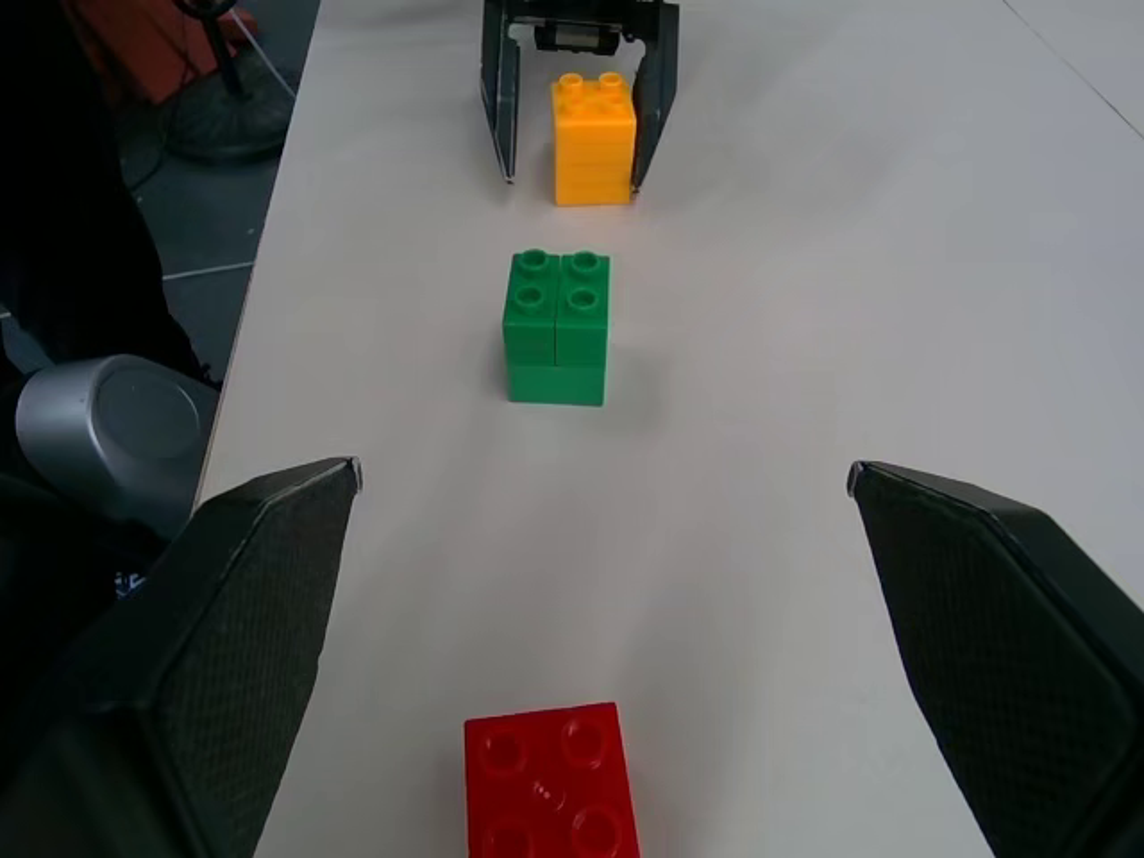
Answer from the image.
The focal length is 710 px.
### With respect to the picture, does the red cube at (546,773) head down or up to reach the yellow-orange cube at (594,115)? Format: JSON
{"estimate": "up"}

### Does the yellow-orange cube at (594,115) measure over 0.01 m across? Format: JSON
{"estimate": true}

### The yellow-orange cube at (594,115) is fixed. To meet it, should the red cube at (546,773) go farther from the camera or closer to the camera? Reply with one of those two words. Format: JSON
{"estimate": "farther"}

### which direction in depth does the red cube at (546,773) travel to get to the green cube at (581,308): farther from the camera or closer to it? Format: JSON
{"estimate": "farther"}

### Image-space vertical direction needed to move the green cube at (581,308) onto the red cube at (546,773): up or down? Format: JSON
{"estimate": "down"}

